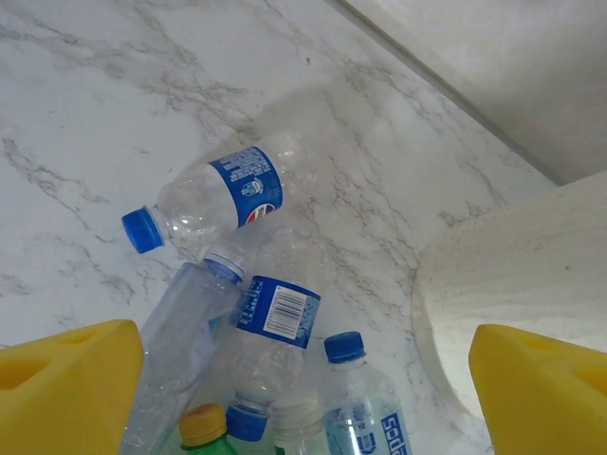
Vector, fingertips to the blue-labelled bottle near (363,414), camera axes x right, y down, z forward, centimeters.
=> 4.6, 11.5, 18.7
